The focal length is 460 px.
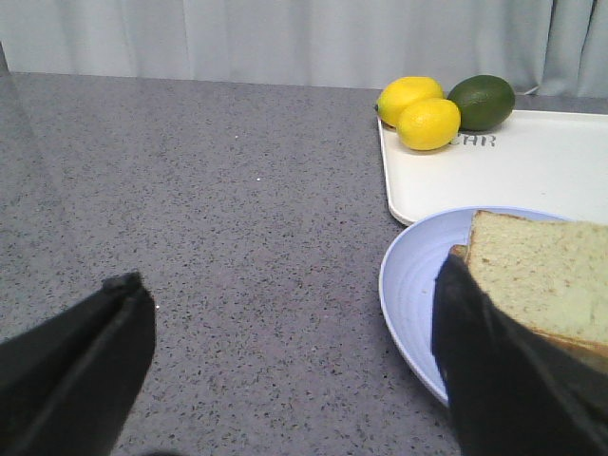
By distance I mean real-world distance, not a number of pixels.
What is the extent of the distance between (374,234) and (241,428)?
0.209m

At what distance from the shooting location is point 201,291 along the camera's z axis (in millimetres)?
361

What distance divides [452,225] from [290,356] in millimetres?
183

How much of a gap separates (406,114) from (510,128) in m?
0.167

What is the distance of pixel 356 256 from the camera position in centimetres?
39.8

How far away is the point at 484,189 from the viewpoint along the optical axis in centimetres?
48.8

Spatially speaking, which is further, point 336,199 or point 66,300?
point 336,199

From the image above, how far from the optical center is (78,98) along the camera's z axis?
0.659m

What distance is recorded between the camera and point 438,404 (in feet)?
0.942

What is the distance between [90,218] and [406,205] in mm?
299

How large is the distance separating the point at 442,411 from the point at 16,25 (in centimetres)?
76.7

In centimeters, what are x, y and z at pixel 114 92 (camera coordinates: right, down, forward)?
(-27.7, -16.6, 68.1)

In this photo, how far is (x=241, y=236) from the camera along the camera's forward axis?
417 millimetres

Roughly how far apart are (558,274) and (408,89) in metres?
0.327

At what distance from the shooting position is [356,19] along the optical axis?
67.0 centimetres

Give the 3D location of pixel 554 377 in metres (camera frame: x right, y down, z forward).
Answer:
(0.038, 0.026, 0.071)

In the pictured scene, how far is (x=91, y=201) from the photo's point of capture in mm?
455

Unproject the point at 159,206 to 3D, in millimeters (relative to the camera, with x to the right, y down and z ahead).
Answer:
(-141, 0, 452)

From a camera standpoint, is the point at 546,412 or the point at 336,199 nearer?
the point at 546,412

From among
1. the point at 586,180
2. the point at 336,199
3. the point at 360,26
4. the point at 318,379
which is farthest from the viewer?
the point at 360,26

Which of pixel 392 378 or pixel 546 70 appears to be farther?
pixel 546 70

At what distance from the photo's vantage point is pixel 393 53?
0.693 m

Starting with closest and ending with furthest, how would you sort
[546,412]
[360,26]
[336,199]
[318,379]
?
[546,412] < [318,379] < [336,199] < [360,26]
